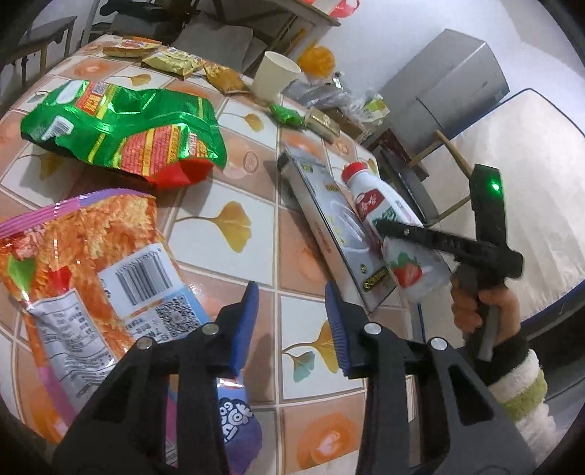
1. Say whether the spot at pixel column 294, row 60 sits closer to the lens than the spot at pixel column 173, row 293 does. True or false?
False.
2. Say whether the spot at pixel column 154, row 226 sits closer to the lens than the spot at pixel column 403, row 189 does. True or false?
True.
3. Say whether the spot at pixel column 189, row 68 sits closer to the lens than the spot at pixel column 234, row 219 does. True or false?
False.
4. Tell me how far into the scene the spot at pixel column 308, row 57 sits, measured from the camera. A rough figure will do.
128 cm.
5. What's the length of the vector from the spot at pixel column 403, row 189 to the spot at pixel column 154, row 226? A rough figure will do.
94 cm.
